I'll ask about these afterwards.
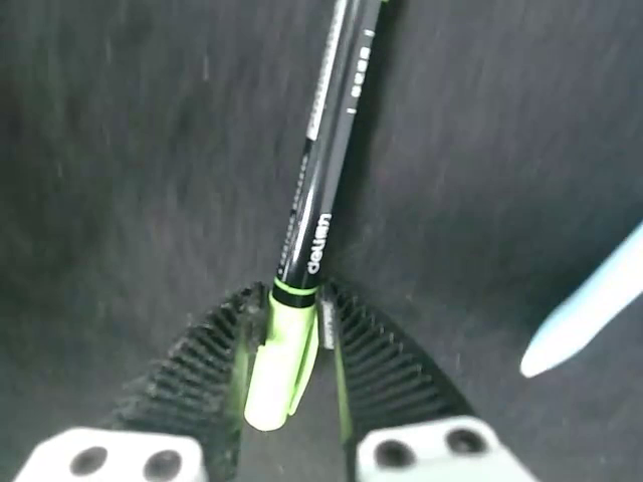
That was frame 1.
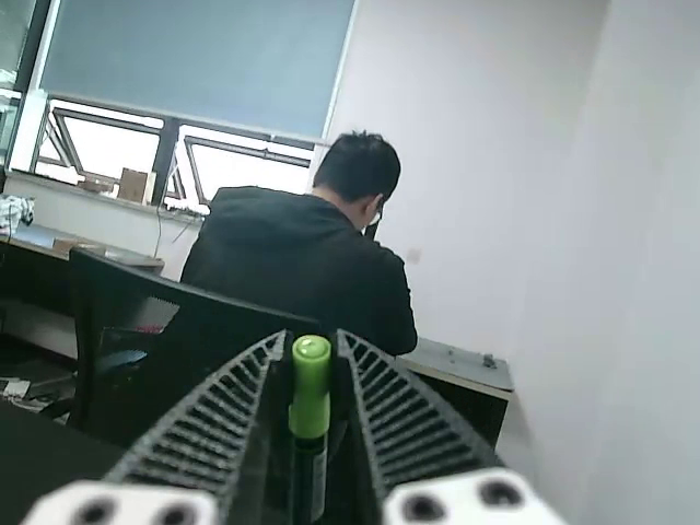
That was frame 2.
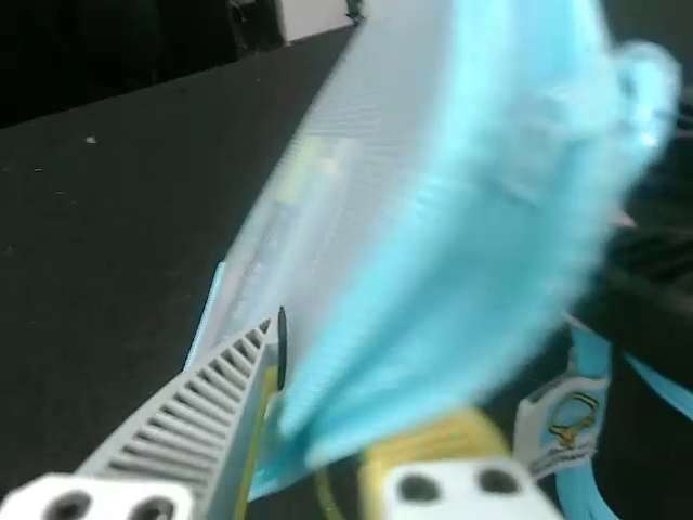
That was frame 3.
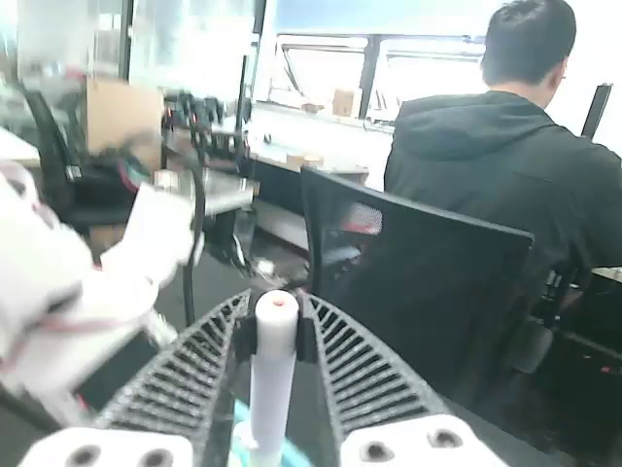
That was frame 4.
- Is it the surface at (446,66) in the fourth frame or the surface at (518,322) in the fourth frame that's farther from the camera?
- The surface at (446,66) in the fourth frame, I'd say.
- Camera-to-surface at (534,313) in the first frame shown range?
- Depth: 137 millimetres.
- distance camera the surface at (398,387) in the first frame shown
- The camera is 93 millimetres from the surface at (398,387) in the first frame shown.
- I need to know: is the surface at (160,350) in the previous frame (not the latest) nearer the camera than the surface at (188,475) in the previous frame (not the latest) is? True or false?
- false
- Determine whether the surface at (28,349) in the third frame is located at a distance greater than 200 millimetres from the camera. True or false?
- true
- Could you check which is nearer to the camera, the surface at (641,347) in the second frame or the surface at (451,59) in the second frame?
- That's the surface at (641,347) in the second frame.
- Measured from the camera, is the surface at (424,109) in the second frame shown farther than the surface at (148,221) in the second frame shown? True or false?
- false
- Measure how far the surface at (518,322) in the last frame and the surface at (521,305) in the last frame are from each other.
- About 36 millimetres apart.
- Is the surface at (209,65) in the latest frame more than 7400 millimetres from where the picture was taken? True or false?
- false
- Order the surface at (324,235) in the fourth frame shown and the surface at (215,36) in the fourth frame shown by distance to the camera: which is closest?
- It's the surface at (324,235) in the fourth frame shown.
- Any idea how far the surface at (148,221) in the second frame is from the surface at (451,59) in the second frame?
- Straight line: 1559 millimetres.
